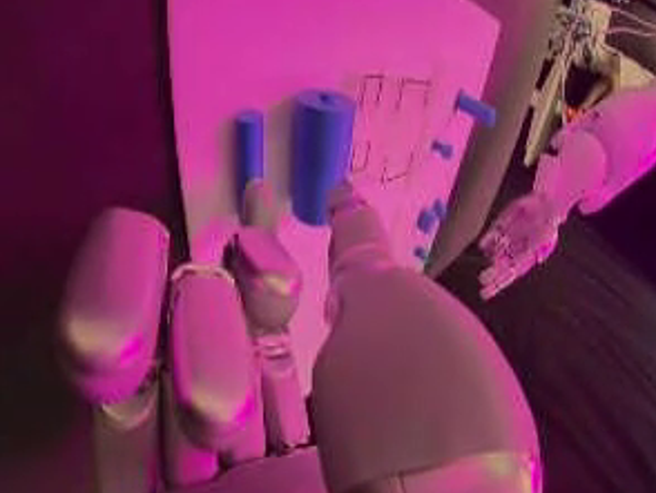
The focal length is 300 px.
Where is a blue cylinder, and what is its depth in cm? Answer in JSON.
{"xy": [322, 121], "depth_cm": 14.3}
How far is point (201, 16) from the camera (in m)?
0.103
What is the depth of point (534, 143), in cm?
128.1
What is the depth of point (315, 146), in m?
0.151
